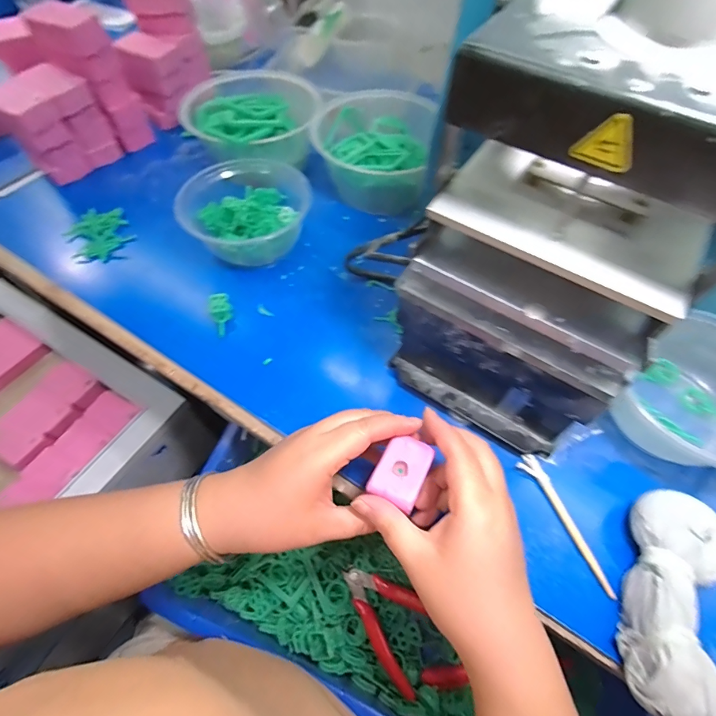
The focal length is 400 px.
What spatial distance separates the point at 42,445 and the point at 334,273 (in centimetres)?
43.0

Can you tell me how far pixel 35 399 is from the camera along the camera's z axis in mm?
552

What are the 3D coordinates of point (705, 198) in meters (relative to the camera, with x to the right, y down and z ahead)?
(0.133, -0.061, 0.146)

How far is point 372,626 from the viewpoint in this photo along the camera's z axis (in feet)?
1.23

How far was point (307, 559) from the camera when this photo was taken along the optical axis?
0.41 metres

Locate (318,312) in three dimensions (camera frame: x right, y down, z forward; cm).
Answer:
(-4.3, -5.0, 44.3)

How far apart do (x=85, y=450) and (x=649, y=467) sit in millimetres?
616

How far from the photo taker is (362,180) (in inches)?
17.37

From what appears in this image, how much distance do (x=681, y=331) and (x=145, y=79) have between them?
0.67m

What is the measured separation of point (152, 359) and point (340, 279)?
0.674 ft

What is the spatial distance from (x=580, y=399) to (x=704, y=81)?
0.18m

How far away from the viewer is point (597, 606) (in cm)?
27.3

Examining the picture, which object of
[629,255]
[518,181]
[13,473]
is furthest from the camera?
[13,473]

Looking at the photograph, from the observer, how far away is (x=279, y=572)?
0.40 m

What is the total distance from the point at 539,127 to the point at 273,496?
231 mm

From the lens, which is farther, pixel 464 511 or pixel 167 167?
pixel 167 167

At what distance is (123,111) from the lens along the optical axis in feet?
1.73

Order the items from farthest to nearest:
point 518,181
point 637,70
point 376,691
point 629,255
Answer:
point 376,691, point 518,181, point 629,255, point 637,70

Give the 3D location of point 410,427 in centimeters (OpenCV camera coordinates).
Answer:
(3.6, 4.7, 26.7)

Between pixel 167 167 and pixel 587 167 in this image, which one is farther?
pixel 167 167

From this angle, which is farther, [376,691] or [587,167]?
[376,691]

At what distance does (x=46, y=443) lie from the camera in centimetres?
52.1

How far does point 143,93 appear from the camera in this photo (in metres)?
0.53
